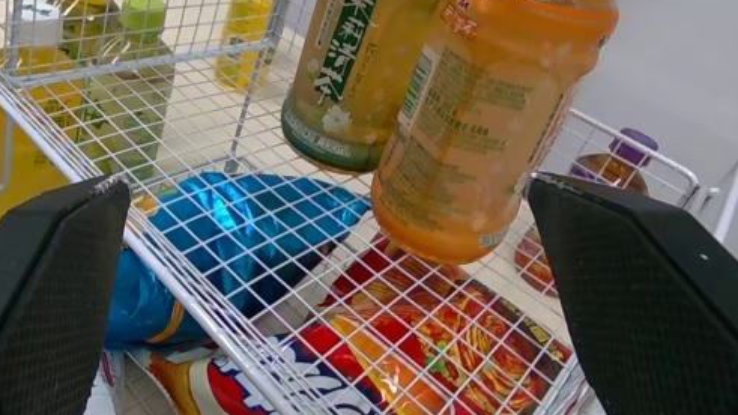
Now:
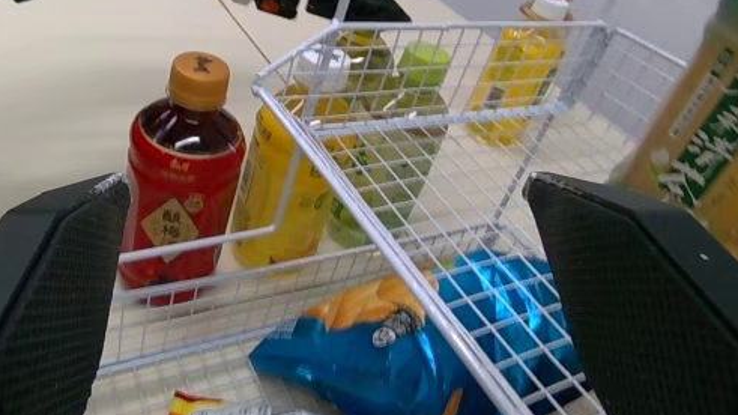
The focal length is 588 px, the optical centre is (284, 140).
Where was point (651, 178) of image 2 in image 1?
[309, 83]
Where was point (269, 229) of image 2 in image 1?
out of view
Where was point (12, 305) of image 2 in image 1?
on the gripper
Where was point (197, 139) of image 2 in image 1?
out of view
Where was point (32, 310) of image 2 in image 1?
on the gripper
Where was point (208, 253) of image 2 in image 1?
out of view
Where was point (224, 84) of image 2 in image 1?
out of view
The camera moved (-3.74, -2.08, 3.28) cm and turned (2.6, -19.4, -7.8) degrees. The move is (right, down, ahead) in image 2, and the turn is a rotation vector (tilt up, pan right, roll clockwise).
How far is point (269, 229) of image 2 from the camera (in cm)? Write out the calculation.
Same point in image 1: out of view, so can't triangulate
Depth ≈ 31.8 cm
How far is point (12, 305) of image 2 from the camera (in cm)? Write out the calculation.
Same point in image 1: it moves with the camera, so can't triangulate
Depth ≈ 6.2 cm
